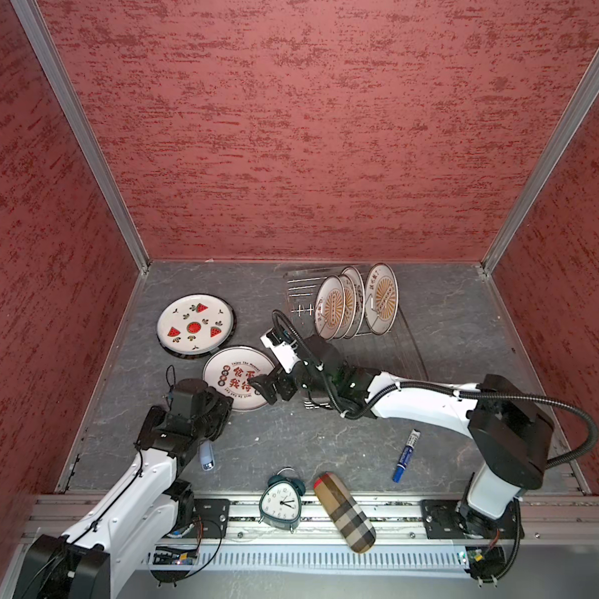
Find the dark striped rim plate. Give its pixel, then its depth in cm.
(193, 325), 103.9 cm
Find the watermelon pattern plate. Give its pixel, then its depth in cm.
(193, 324), 104.2 cm
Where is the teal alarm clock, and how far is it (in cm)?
(280, 501), 73.6 cm
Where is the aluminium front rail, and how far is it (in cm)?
(399, 521), 76.7 cm
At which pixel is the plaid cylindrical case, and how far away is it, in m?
(361, 536), 0.704 m
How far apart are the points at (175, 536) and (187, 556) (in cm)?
4.5
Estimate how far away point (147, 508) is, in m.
0.541
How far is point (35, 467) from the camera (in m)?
0.766
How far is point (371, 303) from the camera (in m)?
1.038
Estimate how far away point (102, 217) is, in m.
1.040
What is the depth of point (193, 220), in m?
1.147
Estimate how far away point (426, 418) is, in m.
0.550
